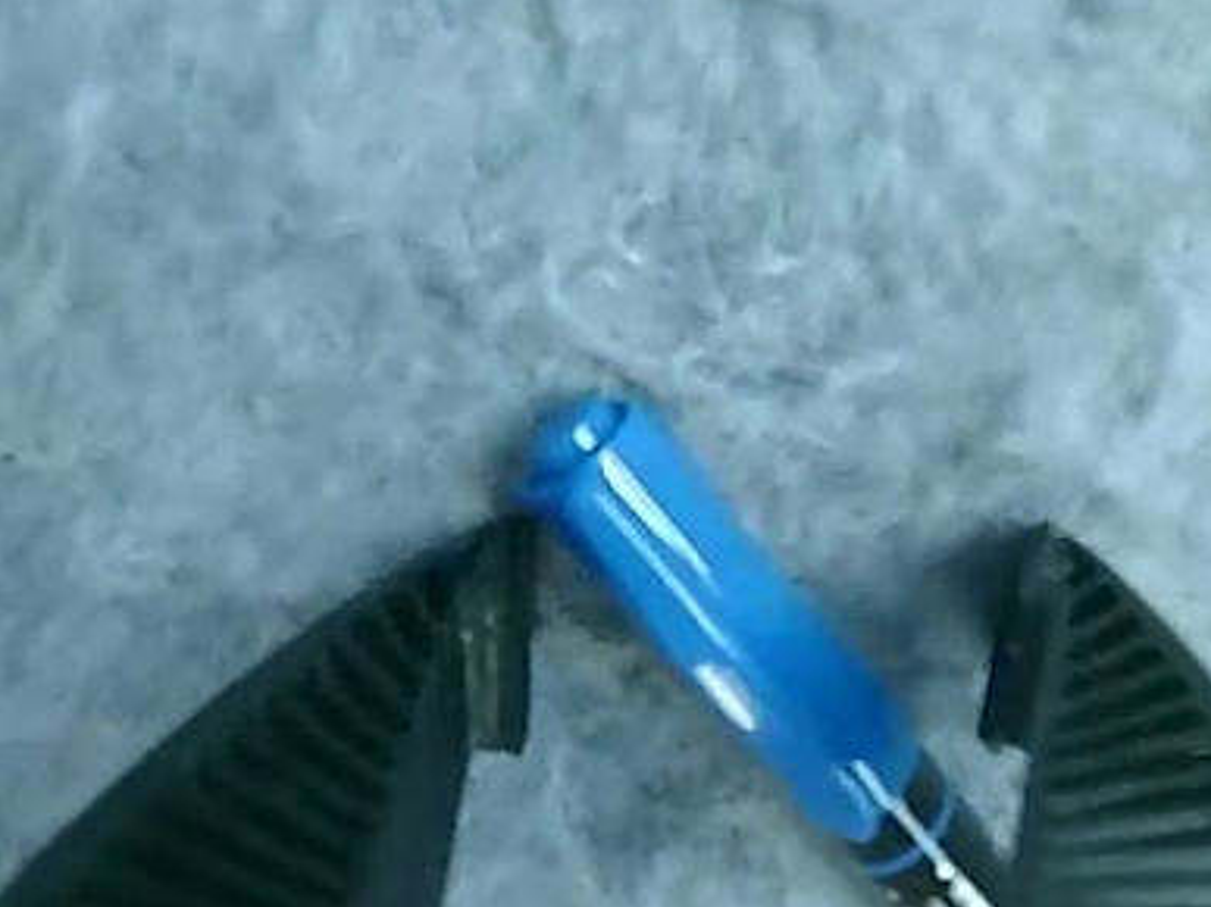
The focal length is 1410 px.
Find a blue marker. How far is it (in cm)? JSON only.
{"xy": [614, 483], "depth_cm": 10.6}
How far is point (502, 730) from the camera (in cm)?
10.8
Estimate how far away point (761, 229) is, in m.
0.112
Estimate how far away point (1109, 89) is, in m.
0.111
